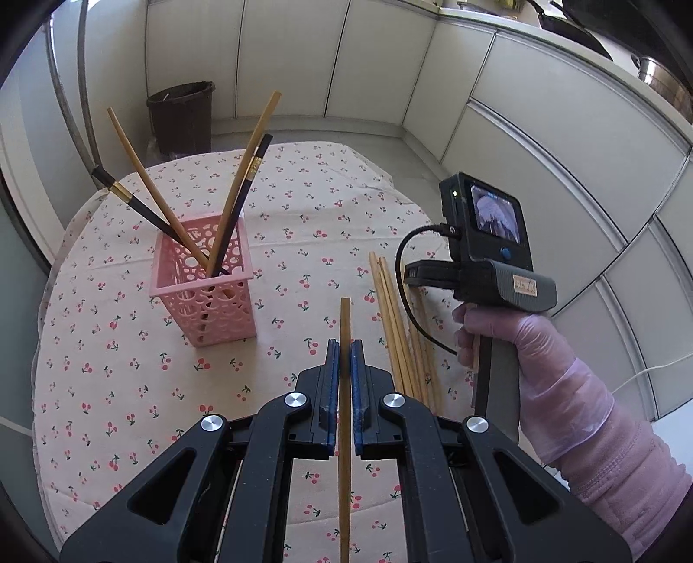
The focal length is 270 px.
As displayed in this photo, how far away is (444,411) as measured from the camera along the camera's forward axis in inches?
9.35

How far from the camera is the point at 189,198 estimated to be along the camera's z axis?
334 mm

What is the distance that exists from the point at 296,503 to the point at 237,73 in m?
1.241

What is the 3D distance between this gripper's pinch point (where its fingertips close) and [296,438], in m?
0.068

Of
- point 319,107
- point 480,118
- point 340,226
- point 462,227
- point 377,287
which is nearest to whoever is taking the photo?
point 462,227

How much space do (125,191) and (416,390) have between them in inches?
12.11

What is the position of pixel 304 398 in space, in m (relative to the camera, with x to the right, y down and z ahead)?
(-0.013, 0.036, 0.077)

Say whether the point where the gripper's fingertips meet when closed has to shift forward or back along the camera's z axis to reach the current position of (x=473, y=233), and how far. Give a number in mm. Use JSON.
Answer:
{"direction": "forward", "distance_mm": 47}

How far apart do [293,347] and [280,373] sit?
0.030 meters

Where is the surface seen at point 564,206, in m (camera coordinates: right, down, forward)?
(0.573, -0.200, 0.507)

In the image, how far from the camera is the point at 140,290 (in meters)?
0.244

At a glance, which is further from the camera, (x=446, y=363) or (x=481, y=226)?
(x=446, y=363)

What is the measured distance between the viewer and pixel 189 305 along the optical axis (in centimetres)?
17.3

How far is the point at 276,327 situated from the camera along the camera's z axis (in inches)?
10.22

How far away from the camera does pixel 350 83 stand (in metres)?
0.931

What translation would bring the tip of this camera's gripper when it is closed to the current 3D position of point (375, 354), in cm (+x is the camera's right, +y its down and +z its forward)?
(3.0, 3.7, 13.3)

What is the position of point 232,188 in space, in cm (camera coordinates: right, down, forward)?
(-9.1, -7.5, 19.0)

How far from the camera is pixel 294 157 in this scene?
44.3cm

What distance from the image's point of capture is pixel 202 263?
8.13 inches

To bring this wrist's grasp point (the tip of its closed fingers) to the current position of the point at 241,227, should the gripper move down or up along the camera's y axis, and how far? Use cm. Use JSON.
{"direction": "up", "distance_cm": 7.8}

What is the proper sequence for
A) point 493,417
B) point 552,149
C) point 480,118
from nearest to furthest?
point 493,417, point 552,149, point 480,118

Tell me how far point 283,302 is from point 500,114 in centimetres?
86.9

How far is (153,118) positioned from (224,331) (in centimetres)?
89.8

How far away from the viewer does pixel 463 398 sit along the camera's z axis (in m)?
0.248

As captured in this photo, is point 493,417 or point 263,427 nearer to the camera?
point 263,427

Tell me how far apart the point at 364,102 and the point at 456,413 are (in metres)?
1.249

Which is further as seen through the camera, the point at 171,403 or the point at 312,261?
the point at 312,261
